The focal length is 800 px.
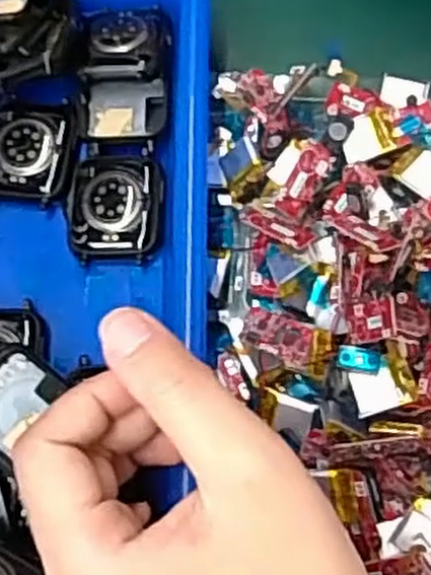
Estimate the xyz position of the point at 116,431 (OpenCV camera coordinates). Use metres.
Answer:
(-0.028, 0.041, 0.233)

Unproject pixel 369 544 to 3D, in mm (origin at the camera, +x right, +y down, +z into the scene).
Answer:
(53, 87, 269)

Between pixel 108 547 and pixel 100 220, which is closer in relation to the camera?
pixel 108 547

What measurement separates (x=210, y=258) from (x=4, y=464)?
0.107 metres

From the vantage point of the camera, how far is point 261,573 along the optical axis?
0.197 metres

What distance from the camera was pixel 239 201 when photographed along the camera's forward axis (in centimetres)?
32.4

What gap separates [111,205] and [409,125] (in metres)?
0.121

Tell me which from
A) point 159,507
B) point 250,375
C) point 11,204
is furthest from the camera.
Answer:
point 11,204

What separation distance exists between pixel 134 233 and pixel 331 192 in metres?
0.079

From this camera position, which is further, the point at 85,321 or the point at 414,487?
the point at 85,321

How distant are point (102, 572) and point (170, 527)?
0.020 m

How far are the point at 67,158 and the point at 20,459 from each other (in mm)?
147

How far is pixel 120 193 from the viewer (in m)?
0.314

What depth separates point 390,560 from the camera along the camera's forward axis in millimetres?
268

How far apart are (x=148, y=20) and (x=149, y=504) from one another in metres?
0.194

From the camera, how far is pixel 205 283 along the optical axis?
315 mm

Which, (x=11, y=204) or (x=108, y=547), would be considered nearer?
(x=108, y=547)

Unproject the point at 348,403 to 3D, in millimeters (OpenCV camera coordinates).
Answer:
(48, 42, 287)

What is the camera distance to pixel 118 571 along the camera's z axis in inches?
7.53

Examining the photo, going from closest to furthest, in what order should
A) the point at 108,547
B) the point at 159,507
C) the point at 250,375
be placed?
the point at 108,547 → the point at 159,507 → the point at 250,375

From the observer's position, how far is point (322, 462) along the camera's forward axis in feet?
0.895

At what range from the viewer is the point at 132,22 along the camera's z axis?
0.333 metres

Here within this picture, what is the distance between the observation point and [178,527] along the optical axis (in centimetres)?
20.1
